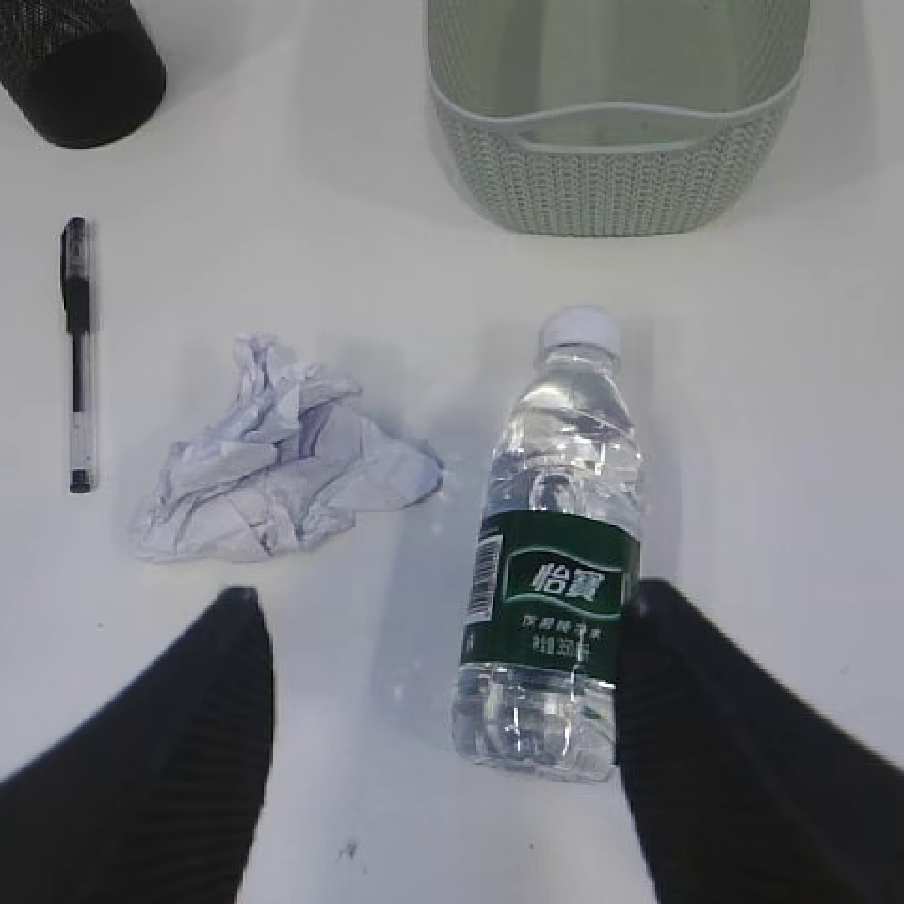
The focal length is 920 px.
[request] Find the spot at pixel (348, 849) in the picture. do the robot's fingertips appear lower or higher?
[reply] Higher
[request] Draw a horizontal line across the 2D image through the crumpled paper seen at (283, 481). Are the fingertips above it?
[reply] No
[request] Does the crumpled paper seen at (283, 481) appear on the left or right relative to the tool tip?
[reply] Left
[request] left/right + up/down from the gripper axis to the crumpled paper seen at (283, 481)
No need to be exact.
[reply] Left: 2 in, then down: 4 in
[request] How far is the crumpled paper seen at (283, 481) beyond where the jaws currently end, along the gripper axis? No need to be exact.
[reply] Around 9 in
